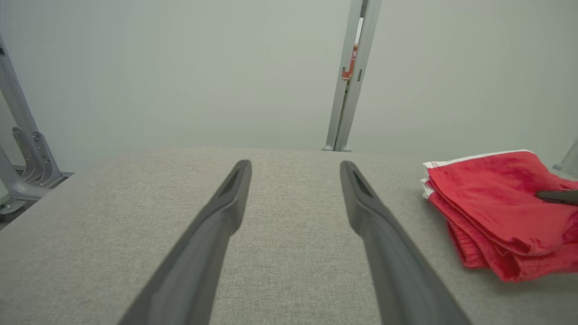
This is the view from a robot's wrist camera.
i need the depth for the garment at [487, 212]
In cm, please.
23.7 centimetres.
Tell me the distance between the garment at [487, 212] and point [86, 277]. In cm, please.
41.7 centimetres.
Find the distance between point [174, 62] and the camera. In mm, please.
634 millimetres.
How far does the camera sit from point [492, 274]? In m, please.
0.225 metres.
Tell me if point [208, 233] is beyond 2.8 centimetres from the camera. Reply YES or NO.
YES.
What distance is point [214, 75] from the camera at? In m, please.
0.656 metres.
